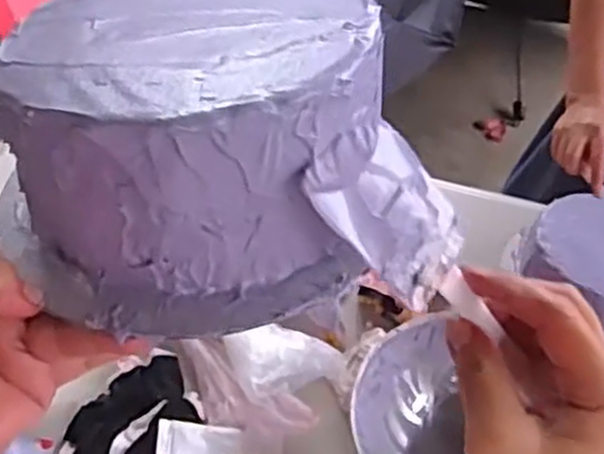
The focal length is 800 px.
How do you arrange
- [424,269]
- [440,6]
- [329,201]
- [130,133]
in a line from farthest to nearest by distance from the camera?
[440,6] → [424,269] → [329,201] → [130,133]

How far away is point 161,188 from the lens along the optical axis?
289mm

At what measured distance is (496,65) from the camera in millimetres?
2635

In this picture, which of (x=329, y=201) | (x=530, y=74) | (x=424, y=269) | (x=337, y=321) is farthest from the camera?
(x=530, y=74)

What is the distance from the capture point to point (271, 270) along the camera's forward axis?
0.328 meters

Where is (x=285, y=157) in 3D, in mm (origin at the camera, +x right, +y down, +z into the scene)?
(-6, -26, 295)

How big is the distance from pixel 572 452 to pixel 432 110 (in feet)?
7.393

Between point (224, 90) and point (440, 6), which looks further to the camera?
point (440, 6)

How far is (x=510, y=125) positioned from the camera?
2508 mm

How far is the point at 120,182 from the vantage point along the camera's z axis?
29.2 cm

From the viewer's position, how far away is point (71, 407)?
82.9cm

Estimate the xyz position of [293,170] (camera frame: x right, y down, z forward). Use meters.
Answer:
(-0.003, -0.021, 0.299)

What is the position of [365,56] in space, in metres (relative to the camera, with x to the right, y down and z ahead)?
(0.025, -0.067, 0.313)

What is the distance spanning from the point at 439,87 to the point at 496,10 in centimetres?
32.7

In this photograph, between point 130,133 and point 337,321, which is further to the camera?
point 337,321

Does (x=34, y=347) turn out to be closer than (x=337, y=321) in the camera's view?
Yes

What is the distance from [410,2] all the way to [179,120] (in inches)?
80.85

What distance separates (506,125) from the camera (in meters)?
2.509

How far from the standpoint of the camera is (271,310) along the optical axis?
1.043 feet

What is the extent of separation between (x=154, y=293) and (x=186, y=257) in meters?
0.025

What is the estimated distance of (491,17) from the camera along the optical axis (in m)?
2.687

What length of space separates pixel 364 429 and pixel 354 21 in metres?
0.576

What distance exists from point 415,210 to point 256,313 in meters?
0.079
